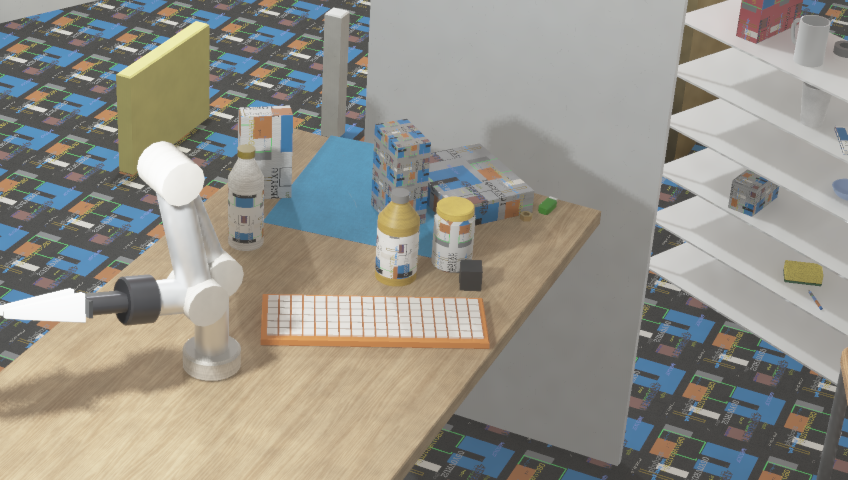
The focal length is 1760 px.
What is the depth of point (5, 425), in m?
2.533
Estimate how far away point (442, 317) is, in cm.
281.4
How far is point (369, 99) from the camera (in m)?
3.702
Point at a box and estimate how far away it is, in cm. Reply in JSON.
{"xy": [270, 145], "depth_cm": 308.2}
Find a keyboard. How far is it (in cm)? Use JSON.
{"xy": [373, 321], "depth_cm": 278.9}
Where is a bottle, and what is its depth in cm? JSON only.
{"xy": [245, 201], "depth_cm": 293.3}
